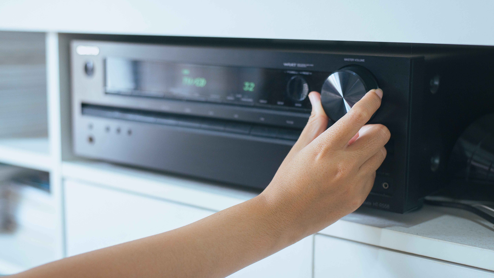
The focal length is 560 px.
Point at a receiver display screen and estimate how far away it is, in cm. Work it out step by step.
Pixel: (208, 83)
Endpoints: (107, 77), (318, 89)
Span in the image = sqrt((318 - 107)^2 + (89 - 77)^2) = 211 px
Physical span: about 24.0 cm
Distance = focal length * physical span / span in the image = 560 * 24.0 / 211 = 63.7 cm
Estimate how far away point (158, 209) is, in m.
0.66
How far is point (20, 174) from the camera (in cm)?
94.5
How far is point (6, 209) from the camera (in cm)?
92.4
